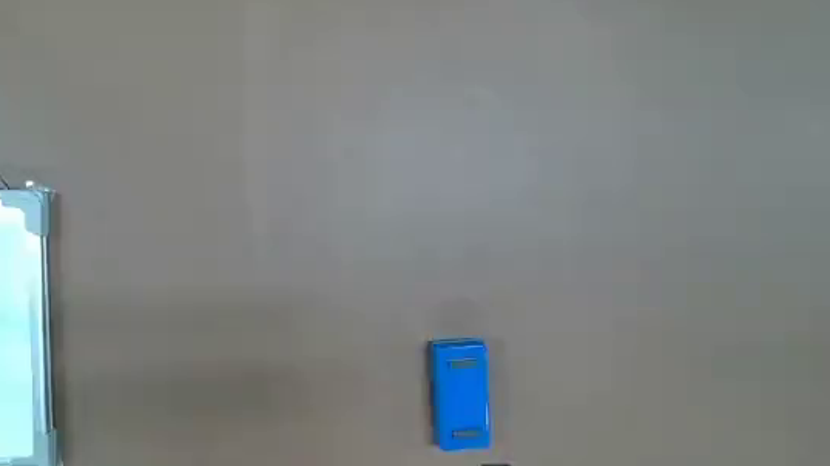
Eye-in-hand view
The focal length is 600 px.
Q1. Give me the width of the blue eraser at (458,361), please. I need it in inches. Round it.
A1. 2 in

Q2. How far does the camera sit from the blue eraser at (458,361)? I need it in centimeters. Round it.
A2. 60 cm

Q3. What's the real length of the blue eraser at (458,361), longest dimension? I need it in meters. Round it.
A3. 0.11 m

